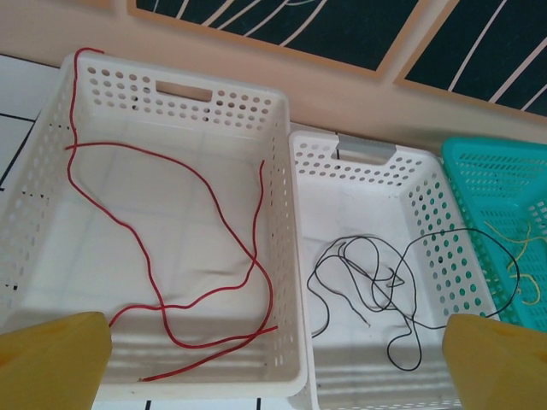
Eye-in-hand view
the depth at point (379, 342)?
Estimated at 0.375 metres.
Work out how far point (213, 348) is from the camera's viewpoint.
It's roughly 0.329 metres from the lens.
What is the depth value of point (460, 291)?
0.378 metres.
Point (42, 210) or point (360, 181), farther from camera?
Point (360, 181) is more distant.
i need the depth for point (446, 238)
That's 0.404 metres.
